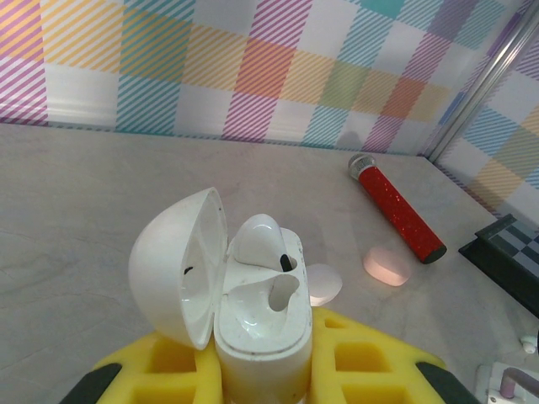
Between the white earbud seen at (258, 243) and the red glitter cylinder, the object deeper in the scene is the red glitter cylinder.
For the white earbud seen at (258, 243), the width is 1.3 centimeters.
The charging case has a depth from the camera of 6.6 centimeters.
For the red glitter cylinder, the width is 4.0 centimeters.
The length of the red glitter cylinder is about 19.0 centimeters.
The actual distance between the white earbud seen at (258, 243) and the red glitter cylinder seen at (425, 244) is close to 46.1 centimeters.
